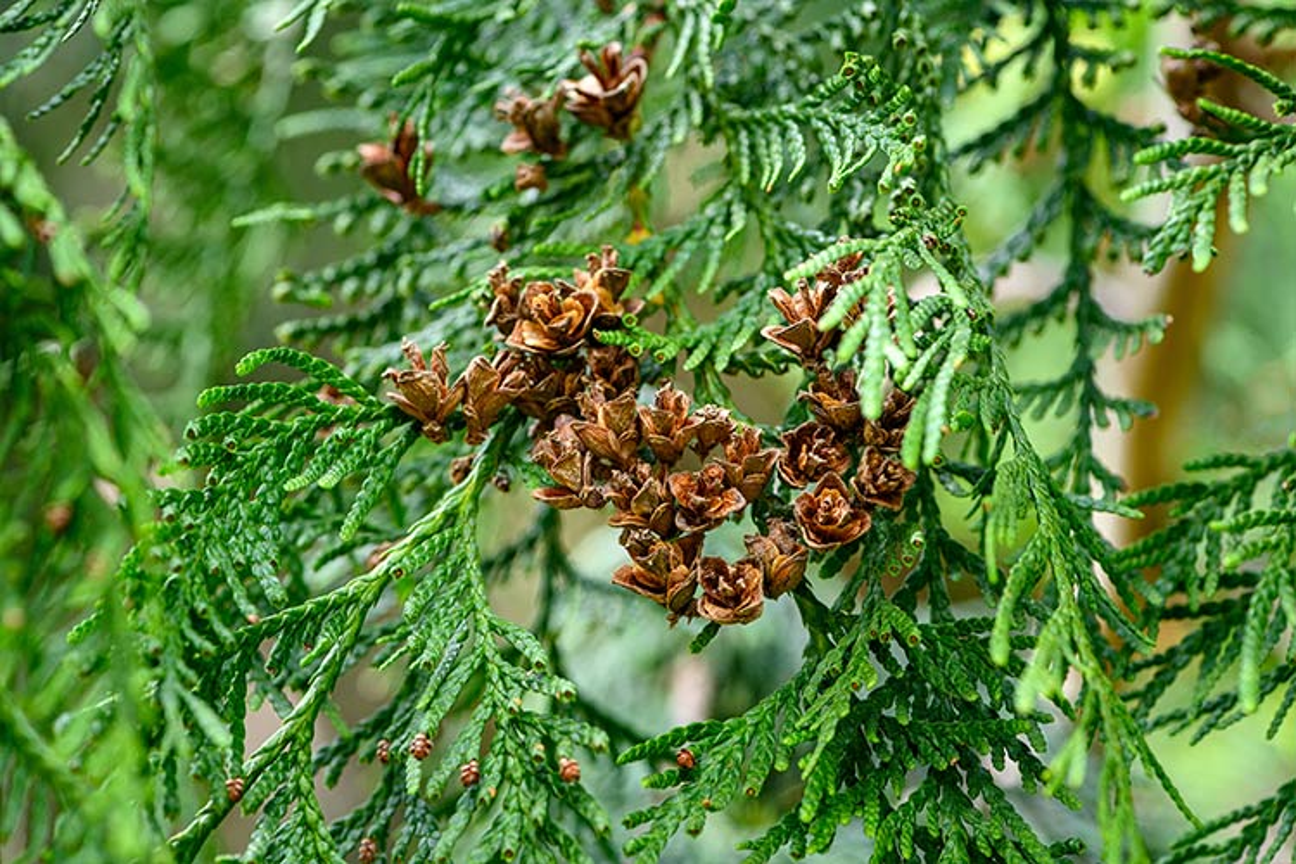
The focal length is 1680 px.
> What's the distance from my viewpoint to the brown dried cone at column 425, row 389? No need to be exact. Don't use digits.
seven inches
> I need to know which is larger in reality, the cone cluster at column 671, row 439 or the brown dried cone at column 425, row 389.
the cone cluster
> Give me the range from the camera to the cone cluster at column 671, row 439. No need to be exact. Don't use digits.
seven inches
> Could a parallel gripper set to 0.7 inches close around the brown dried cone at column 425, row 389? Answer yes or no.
yes
